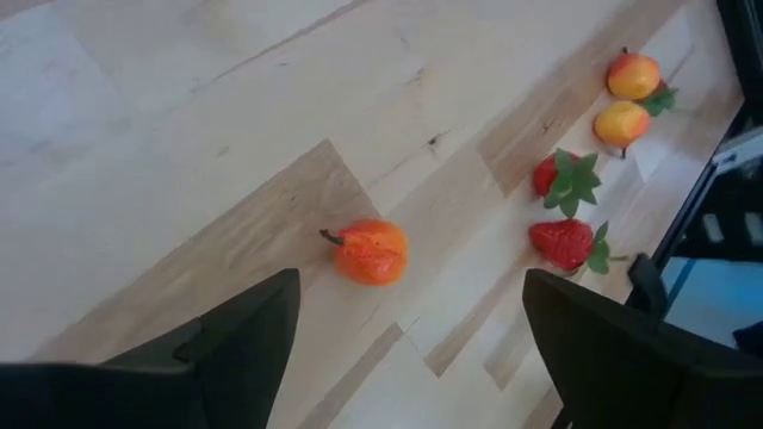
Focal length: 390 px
Is the small orange fruit at 371,252 sitting left or right of the fingertips?
Answer:
Left.
how far forward must the claw go to be level with the small orange fruit at 371,252
In m, please.
Answer:
0.045 meters.
